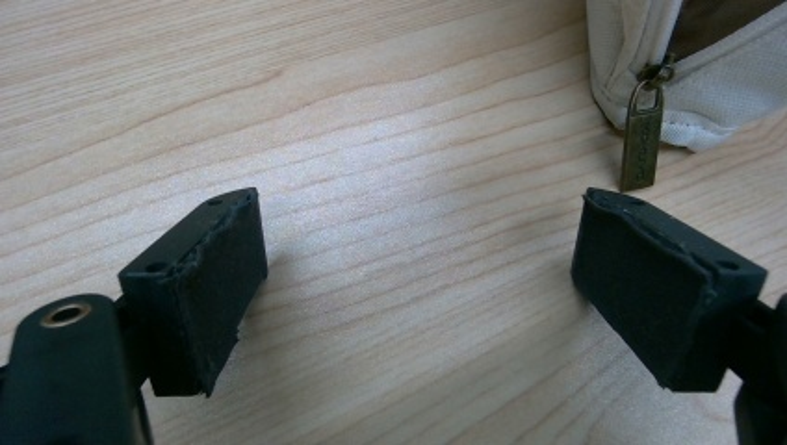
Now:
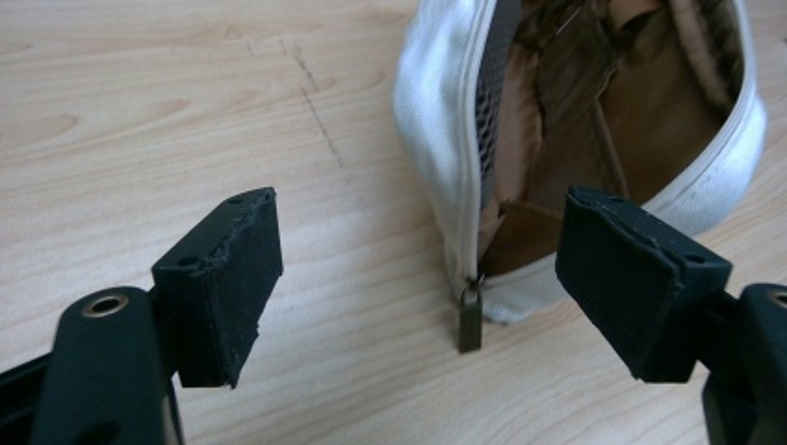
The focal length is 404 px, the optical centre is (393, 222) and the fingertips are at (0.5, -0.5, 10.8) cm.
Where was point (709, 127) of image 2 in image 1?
out of view
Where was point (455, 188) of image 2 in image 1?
out of view
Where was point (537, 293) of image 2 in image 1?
[761, 82]
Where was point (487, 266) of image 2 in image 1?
[680, 41]
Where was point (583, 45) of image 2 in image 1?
out of view
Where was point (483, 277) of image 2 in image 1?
[672, 60]
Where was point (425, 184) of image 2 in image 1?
out of view
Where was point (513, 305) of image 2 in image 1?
[711, 112]
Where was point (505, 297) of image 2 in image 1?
[706, 96]
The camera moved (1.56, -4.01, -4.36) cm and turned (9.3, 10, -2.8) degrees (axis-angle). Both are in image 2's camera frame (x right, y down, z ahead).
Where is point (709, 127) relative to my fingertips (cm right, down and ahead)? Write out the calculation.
Match in image 1: out of view, so can't triangulate
Depth ≈ 12.1 cm
Right of the camera = (x − centre x) × depth / focal length = (709 − 393) × 12.1 / 404 = 9.5 cm
Down from the camera = (y − centre y) × depth / focal length = (127 − 222) × 12.1 / 404 = -2.8 cm
Offset = (right, down, depth) − fingertips = (9.5, -2.8, 12.1) − (0.5, -0.5, 10.8) = (9.0, -2.3, 1.3) cm
Between the fingers? no
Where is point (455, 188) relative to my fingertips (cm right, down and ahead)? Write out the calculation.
Match in image 1: out of view, so can't triangulate
Depth ≈ 11.9 cm
Right of the camera = (x − centre x) × depth / focal length = (455 − 393) × 11.9 / 404 = 1.8 cm
Down from the camera = (y − centre y) × depth / focal length = (188 − 222) × 11.9 / 404 = -1.0 cm
Offset = (right, down, depth) − fingertips = (1.8, -1.0, 11.9) − (0.5, -0.5, 10.8) = (1.3, -0.5, 1.1) cm
Between the fingers? maybe
